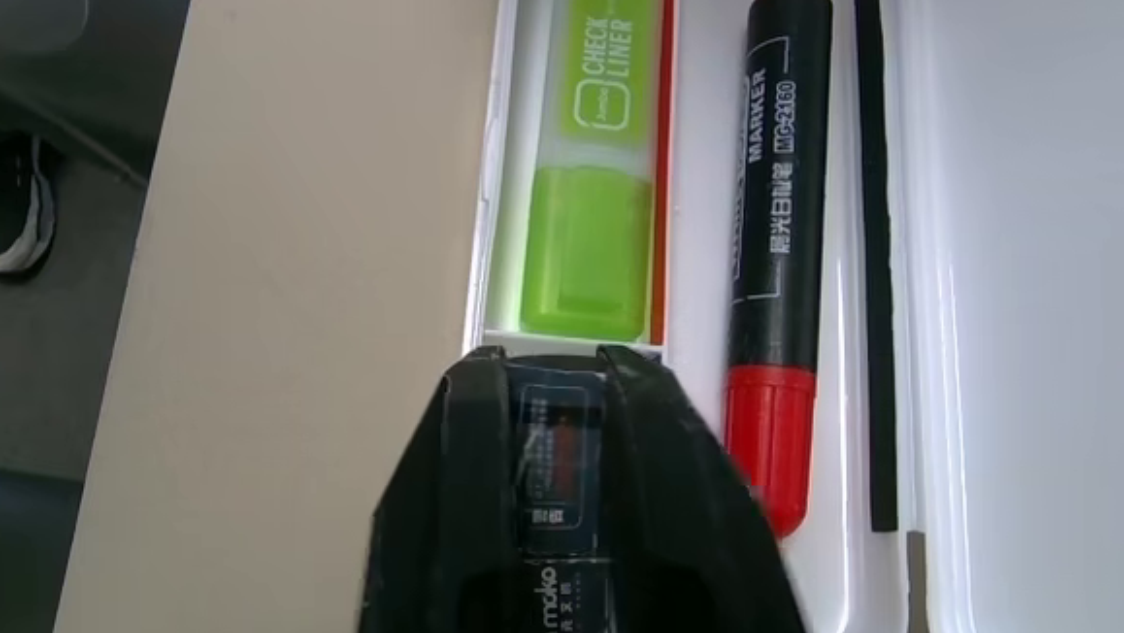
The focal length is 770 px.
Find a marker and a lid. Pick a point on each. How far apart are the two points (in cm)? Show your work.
Marker: pixel (781, 169), depth ≈ 16.1 cm
Lid: pixel (1010, 185), depth ≈ 14.9 cm
Offset in the image plane ≈ 4.2 cm
Depth offset = 16.1 - 14.9 = 1.2 cm
Total distance = √(offset in the image plane² + depth offset²) = √(4.2² + 1.2²) = 4.4 cm
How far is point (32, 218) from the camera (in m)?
0.89
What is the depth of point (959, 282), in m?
0.15
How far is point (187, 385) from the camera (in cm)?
15.7
